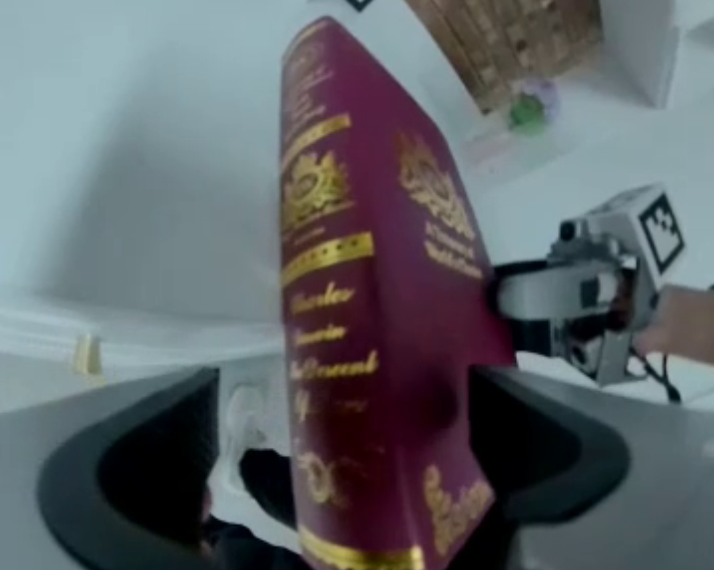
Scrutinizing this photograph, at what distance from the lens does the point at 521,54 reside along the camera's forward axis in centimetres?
63.9

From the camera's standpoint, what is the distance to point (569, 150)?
2.116ft

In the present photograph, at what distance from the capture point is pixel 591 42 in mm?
586

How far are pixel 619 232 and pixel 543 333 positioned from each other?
0.108 meters

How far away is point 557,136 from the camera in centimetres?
66.2

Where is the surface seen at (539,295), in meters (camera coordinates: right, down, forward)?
(0.113, 0.010, 0.175)

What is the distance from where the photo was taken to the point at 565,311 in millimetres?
174

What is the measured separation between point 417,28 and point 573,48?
55.2cm

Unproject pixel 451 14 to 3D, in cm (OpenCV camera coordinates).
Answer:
(23.7, -62.0, 51.8)

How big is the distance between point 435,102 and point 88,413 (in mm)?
858

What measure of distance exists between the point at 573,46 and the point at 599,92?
0.182 m

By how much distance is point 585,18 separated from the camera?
0.511 m

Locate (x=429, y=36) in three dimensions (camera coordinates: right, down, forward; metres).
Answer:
(0.170, -0.534, 0.513)

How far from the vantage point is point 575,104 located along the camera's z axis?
2.056 ft

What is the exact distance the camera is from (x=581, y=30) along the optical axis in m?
0.550

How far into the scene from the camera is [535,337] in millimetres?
254
